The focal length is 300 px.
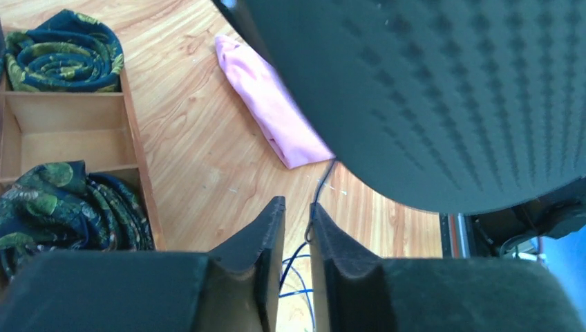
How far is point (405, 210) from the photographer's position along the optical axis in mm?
403

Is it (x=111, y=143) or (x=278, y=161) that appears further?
(x=278, y=161)

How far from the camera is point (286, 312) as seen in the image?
0.262 meters

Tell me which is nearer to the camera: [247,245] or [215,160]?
[247,245]

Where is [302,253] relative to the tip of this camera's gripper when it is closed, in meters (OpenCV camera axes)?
(0.005, 0.067, 0.154)

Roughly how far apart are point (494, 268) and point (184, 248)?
0.264m

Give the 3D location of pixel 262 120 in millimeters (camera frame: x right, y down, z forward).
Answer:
(-44, -59, 363)

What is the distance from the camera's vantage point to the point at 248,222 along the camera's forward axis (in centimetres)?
30.1

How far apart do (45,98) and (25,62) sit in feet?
0.156

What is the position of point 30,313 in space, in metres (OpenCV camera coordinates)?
(-0.027, 0.015, 0.030)

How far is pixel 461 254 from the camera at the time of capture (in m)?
0.398

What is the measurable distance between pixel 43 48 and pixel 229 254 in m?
0.324

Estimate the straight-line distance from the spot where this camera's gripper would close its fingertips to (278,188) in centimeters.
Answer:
19.4

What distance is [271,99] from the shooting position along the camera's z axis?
1.274 feet

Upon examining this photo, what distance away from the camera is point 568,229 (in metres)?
0.337

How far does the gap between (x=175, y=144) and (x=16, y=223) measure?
0.170 m

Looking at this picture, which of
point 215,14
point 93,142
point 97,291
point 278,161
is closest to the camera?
point 97,291

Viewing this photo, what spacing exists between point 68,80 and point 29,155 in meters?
0.077

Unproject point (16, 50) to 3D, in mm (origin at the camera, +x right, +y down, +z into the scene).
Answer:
(-246, -103, 258)

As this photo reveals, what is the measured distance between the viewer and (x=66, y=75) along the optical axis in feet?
0.898

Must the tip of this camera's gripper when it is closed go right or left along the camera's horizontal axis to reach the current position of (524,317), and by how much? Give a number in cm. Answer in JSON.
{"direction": "right", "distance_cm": 2.4}

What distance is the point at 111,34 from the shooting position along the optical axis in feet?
0.952

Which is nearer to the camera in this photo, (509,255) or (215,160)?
(215,160)

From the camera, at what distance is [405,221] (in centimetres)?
38.9

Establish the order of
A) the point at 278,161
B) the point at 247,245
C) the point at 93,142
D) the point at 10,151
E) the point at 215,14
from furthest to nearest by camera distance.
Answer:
the point at 215,14 → the point at 278,161 → the point at 93,142 → the point at 10,151 → the point at 247,245

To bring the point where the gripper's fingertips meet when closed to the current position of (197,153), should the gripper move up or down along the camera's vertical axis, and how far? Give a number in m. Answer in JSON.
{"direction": "up", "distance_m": 0.035}

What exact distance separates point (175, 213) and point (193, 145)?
0.087 meters
